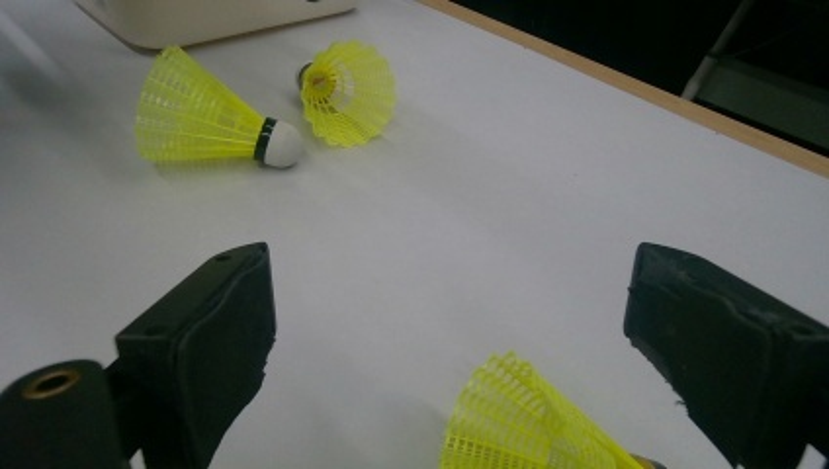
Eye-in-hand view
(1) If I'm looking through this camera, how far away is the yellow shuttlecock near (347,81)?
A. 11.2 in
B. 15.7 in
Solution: A. 11.2 in
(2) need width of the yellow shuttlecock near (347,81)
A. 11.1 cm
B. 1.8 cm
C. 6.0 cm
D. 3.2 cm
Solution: C. 6.0 cm
